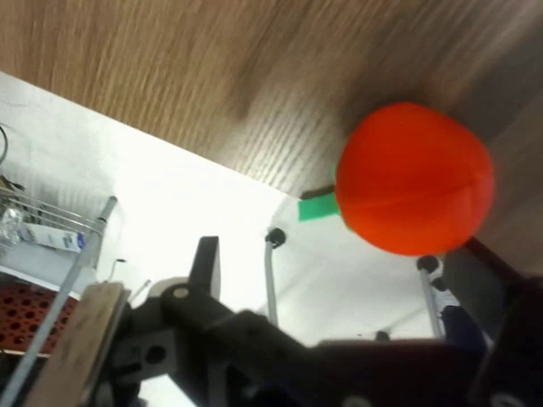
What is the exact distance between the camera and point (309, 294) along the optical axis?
4.529 feet

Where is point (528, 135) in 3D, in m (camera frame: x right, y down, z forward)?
(0.095, -0.025, 0.155)

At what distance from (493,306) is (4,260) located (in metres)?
1.282

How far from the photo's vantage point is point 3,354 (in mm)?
1026

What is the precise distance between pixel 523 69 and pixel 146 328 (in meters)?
0.142

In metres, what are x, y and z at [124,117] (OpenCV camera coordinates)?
(-0.061, -0.035, 0.170)

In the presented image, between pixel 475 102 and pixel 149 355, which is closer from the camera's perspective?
pixel 149 355

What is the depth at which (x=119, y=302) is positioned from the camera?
0.108 metres

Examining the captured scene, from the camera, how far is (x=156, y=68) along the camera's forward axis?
0.154m

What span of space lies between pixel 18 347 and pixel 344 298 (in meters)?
0.947

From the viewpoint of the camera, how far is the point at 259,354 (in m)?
0.085

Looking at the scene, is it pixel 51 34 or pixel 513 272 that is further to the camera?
pixel 51 34

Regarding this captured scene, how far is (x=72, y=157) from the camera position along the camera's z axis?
3.581 ft

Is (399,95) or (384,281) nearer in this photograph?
(399,95)

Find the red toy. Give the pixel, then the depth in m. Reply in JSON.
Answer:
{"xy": [413, 180], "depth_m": 0.126}

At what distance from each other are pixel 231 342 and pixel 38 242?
130.5cm

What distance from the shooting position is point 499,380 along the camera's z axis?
0.249ft

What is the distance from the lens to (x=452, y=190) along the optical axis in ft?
0.403
